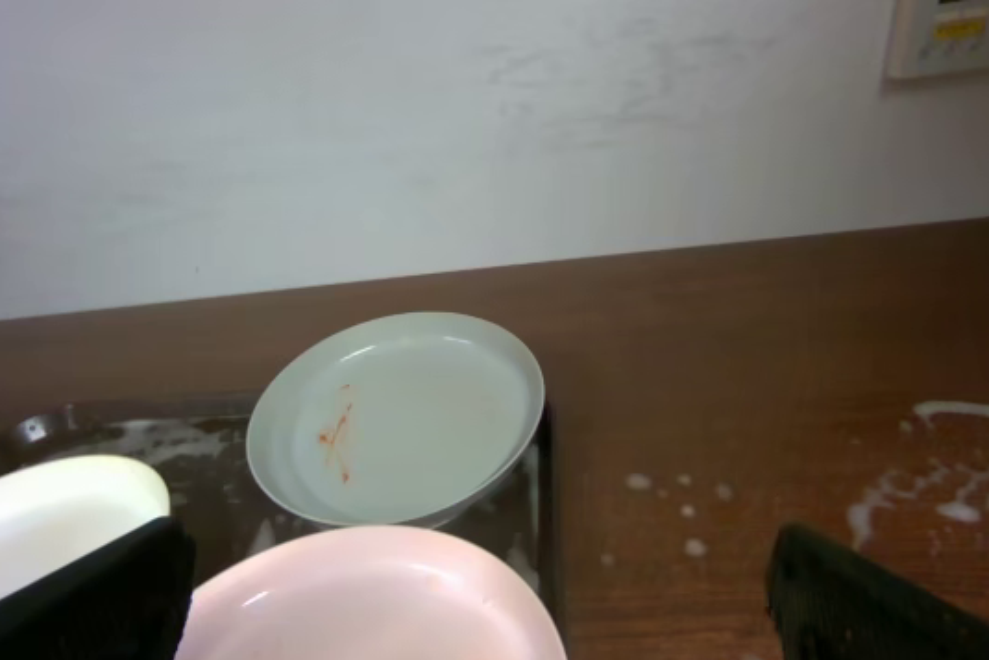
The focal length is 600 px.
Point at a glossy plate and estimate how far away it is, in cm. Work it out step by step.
Location: (398, 413)
Edges: (252, 419), (538, 419)
Span in the image = 538 - 252 = 286 px
Physical span ≈ 18.3 cm
Distance from the camera = focal length × physical span / span in the image = 600 × 18.3 / 286 = 38.4 cm
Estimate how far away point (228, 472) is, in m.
0.39
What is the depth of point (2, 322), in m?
0.68
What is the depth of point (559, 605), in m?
0.27
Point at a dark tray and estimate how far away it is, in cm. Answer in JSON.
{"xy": [180, 433], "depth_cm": 43.3}
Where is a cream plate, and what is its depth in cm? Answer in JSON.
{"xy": [8, 533], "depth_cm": 36.1}
